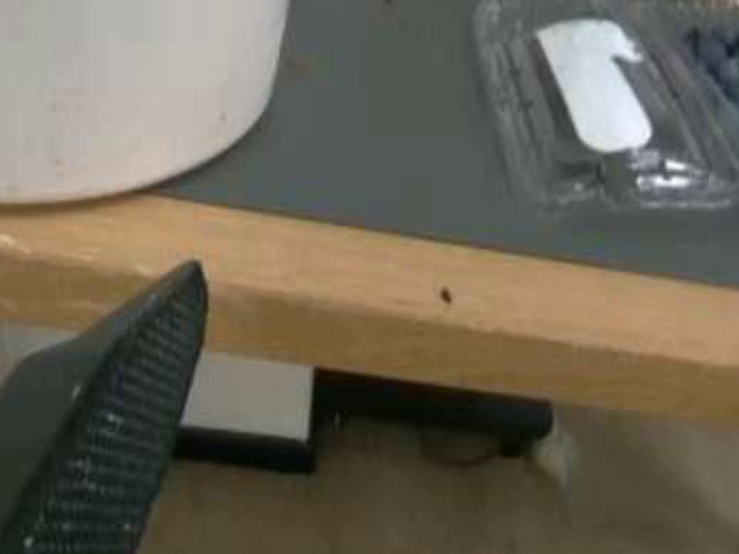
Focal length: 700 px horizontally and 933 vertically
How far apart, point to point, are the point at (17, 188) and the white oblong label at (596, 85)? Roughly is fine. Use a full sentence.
The actual distance between the point at (17, 188) and the white oblong label at (596, 85) is close to 251mm.
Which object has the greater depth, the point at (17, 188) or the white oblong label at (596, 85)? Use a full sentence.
Looking at the point at (17, 188) and the white oblong label at (596, 85), the one further back is the white oblong label at (596, 85).
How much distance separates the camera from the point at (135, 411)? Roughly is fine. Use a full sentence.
The range from the camera to the point at (135, 411) is 99mm.
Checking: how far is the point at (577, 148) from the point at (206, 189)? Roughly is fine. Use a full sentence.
From the point at (577, 148) to the point at (206, 189) it is 159mm.
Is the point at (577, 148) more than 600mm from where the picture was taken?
nope
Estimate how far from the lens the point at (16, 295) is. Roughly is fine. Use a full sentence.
Relative to the camera, the point at (16, 295) sits at a depth of 234mm.
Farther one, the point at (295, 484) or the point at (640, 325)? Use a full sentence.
Looking at the point at (295, 484) and the point at (640, 325), the one further back is the point at (295, 484).
